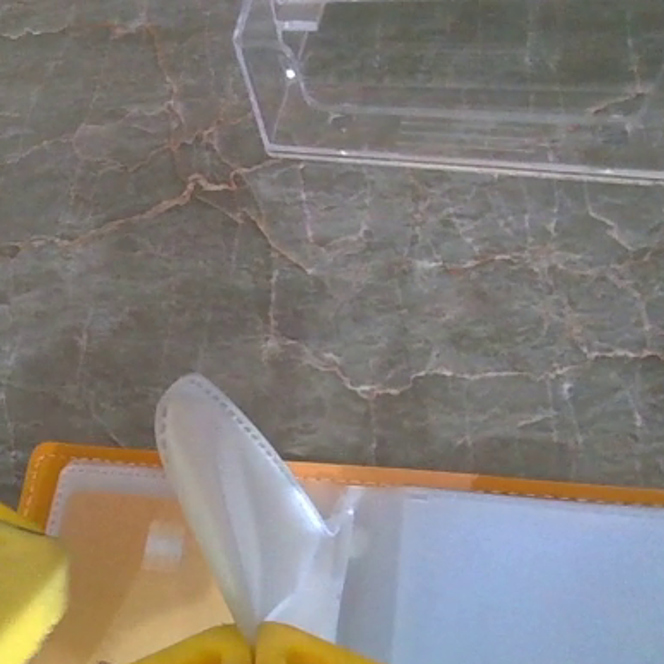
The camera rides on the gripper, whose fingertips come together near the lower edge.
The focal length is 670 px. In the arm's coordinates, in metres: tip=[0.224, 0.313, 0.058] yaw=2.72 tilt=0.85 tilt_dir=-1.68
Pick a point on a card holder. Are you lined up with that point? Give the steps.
Card holder: at (114, 460)
Going straight down, the gripper lands at: (332, 654)
Error right in the picture: about -0.051 m
Error up in the picture: about 0.042 m
Picture right, in the arm's axes = (cos(yaw), sin(yaw)) = (cos(2.72), sin(2.72)) = (-0.912, 0.409)
Picture up, in the arm's axes = (-sin(yaw), cos(yaw)) = (-0.409, -0.912)
Move = error right * picture right + error up * picture up = -0.051 * (-0.912, 0.409) + 0.042 * (-0.409, -0.912) = (0.029, -0.059) m
Goal = tip + move = (0.224, 0.313) + (0.029, -0.059) = (0.253, 0.254) m
Distance to move = sqrt(0.029^2 + (-0.059)^2) = 0.066 m
Lined up (within 0.02 m)? 0.066 >= 0.02, so no
